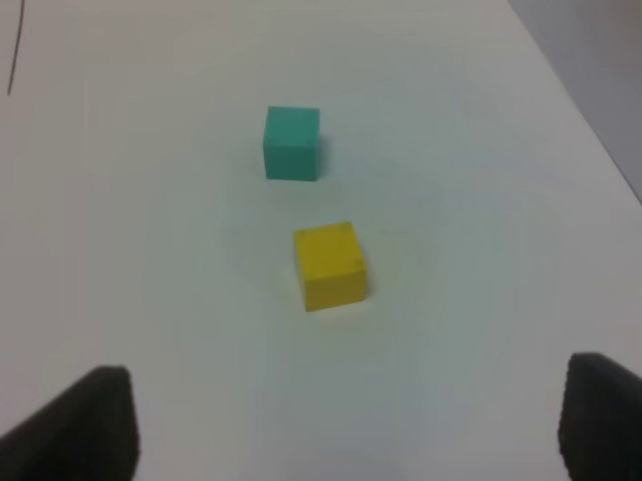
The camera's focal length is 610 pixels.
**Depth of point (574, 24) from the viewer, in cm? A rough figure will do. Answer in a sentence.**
From the viewpoint of this photo, point (574, 24) is 56 centimetres away.

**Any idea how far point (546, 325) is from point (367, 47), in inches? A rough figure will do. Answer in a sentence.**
The distance from point (546, 325) to point (367, 47) is 13 inches.

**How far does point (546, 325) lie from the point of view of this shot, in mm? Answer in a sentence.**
Point (546, 325) has a depth from the camera of 414 millimetres.

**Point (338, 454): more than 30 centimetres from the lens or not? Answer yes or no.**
yes

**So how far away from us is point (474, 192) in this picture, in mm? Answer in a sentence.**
From the lens, point (474, 192) is about 493 millimetres away.

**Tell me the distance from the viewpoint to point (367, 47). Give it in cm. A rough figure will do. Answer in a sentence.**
The distance between the lens and point (367, 47) is 62 centimetres.

